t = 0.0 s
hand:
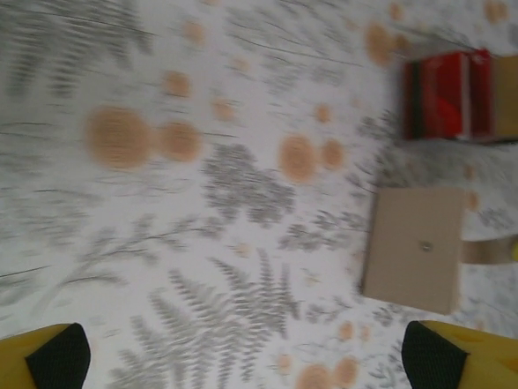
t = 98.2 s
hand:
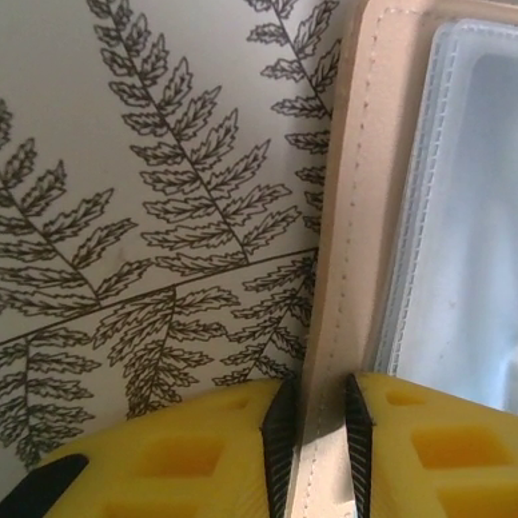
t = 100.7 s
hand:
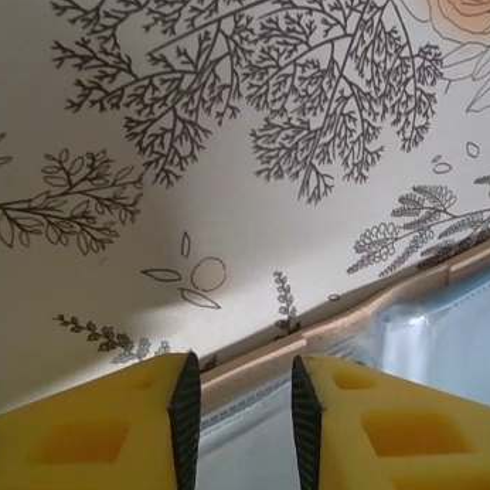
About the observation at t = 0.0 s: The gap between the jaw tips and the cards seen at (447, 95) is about 34.9 cm.
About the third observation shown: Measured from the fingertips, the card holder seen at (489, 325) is 8.5 cm away.
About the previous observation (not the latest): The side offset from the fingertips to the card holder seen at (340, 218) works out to 0.3 cm right.
